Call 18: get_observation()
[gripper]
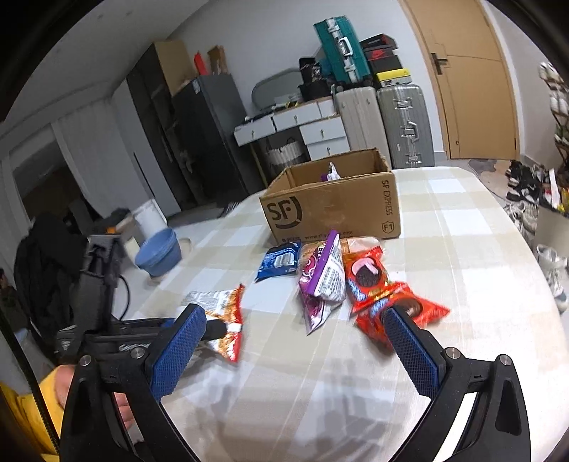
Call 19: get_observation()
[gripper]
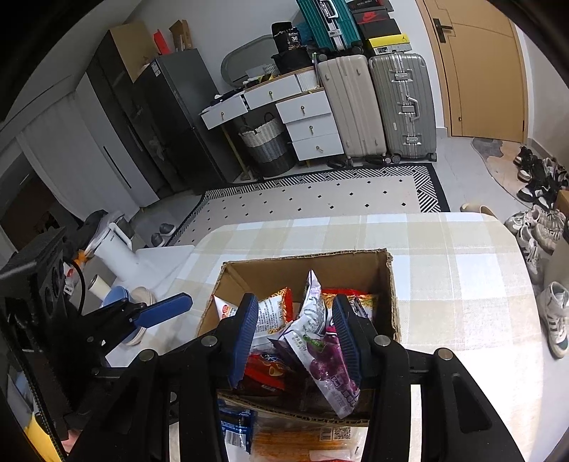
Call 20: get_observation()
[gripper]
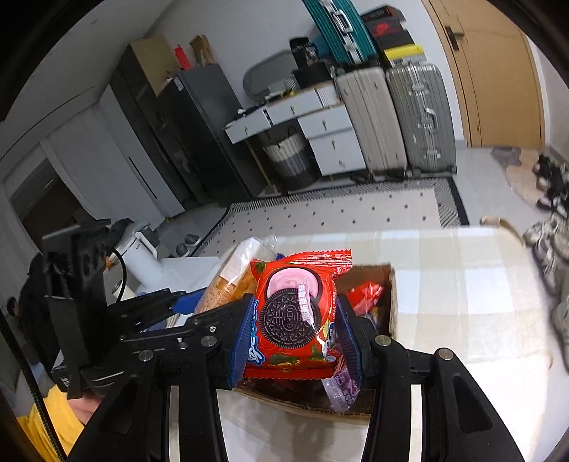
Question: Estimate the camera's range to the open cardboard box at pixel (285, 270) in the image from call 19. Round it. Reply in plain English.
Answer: Somewhere near 26 cm.

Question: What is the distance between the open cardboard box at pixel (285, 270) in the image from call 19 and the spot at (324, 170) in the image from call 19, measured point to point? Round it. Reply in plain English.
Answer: About 152 cm apart.

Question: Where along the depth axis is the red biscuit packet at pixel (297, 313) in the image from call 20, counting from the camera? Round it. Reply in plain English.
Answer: About 11 cm from the camera.

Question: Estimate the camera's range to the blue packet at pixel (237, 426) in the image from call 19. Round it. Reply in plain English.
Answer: Depth: 19 cm.

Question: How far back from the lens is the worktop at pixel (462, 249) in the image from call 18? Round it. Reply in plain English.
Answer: 25 cm from the camera.

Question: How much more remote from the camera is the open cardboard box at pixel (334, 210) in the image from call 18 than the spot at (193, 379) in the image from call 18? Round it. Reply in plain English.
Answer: Just about 10 cm.

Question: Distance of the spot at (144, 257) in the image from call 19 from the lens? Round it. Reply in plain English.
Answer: Its depth is about 86 cm.

